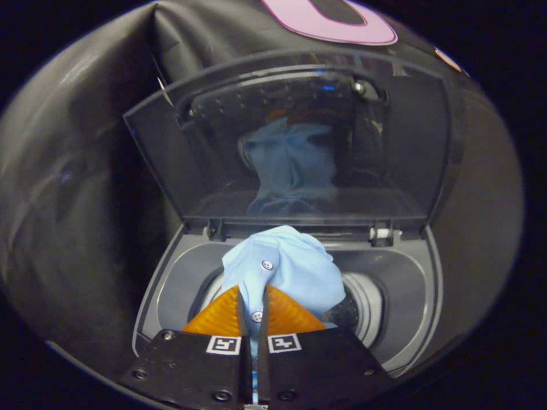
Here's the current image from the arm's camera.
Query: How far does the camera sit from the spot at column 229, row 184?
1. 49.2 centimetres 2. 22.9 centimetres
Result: 2
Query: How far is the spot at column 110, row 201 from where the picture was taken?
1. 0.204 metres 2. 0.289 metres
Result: 1
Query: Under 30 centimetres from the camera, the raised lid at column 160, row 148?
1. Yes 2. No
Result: 1
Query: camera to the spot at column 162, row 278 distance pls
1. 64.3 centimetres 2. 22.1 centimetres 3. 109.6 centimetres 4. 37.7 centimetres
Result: 2
